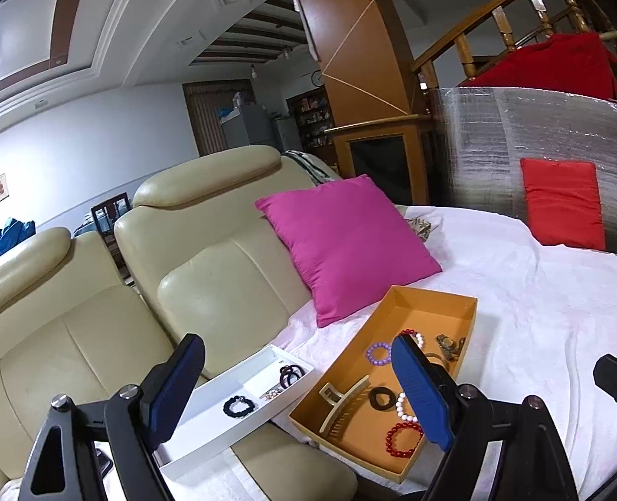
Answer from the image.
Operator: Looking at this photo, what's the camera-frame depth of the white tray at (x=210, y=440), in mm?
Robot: 311 mm
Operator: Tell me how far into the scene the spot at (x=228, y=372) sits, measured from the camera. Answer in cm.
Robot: 47.8 cm
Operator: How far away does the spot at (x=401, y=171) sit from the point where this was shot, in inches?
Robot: 42.7 in
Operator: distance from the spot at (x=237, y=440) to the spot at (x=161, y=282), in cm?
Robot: 41.7 cm
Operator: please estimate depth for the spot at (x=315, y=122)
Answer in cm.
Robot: 478.8 cm
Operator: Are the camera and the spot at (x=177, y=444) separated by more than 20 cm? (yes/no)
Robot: Yes
